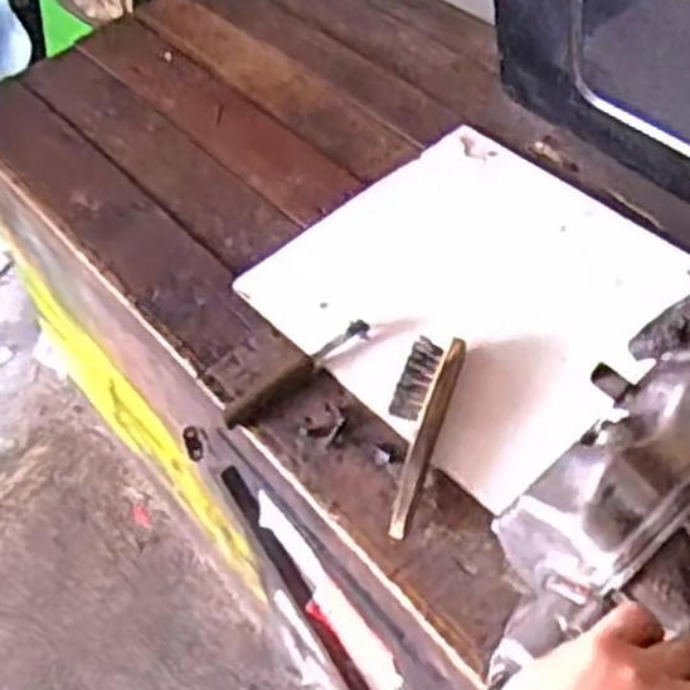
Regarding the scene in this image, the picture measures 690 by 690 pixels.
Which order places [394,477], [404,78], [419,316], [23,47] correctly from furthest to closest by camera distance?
[23,47]
[404,78]
[419,316]
[394,477]

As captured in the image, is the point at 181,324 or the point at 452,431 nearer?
the point at 452,431

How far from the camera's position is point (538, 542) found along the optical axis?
22.77 inches

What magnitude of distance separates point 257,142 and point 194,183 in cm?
9.3

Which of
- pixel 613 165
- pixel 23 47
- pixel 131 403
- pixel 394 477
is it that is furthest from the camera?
pixel 23 47

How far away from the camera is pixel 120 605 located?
1.601 meters

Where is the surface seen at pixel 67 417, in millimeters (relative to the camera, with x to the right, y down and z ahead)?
(-489, 126, 1808)

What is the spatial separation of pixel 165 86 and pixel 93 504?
73.3 centimetres

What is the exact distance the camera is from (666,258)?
1030mm

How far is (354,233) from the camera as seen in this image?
111.3 centimetres

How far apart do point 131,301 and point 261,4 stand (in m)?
0.579

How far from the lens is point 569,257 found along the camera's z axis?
1062 millimetres

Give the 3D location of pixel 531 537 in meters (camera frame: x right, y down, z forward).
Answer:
(0.106, 0.108, 0.581)

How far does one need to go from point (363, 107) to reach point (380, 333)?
0.360 metres

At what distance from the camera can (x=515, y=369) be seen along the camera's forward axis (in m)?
0.964

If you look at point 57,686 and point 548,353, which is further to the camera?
point 57,686

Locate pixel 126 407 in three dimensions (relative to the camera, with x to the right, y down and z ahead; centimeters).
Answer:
(-32.6, 9.2, 152.9)

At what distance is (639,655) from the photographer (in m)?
0.477

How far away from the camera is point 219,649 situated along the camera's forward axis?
152.7 centimetres

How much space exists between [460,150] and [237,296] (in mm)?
318

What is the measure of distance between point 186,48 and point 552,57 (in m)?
0.521

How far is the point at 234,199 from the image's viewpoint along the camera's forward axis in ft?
3.849
